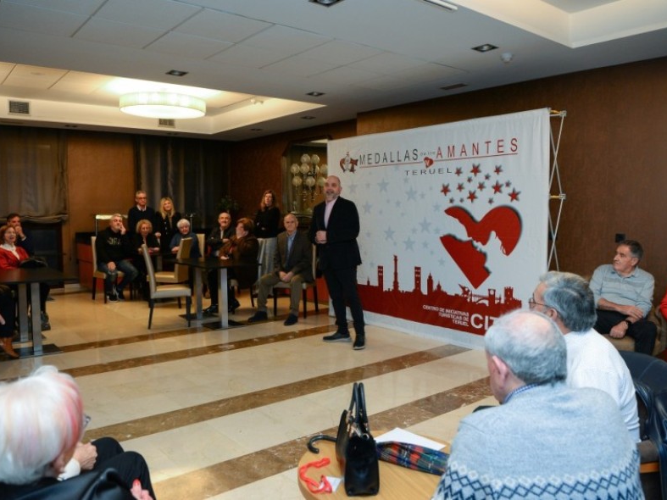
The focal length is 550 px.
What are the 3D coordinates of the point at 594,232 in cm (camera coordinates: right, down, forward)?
(240, -16, 515)

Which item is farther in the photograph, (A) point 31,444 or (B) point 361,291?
(B) point 361,291

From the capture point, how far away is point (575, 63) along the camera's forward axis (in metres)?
4.91

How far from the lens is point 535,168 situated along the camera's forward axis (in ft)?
15.8

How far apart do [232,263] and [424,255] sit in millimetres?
2064

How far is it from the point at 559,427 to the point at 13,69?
22.4ft

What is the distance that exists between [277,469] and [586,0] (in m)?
3.98

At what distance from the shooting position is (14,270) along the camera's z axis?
17.7ft

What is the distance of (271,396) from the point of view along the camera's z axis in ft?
13.1

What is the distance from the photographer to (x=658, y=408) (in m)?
1.86

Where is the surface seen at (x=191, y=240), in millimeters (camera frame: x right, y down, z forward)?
(-1696, -117, 6547)

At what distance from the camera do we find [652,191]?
4781 mm

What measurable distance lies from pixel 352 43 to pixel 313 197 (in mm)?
4686

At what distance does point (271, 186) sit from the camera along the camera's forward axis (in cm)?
954

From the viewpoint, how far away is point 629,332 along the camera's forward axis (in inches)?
166

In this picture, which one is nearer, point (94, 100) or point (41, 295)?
point (41, 295)

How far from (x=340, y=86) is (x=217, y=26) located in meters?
2.12

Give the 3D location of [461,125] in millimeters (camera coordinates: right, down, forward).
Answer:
(1238, -1211, 5375)

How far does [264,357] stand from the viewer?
16.4ft

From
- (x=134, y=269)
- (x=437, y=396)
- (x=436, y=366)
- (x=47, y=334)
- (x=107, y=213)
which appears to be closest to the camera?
(x=437, y=396)

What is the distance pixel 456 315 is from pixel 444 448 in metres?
3.62

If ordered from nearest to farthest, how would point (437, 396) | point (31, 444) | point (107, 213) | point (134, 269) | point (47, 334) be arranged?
1. point (31, 444)
2. point (437, 396)
3. point (47, 334)
4. point (134, 269)
5. point (107, 213)
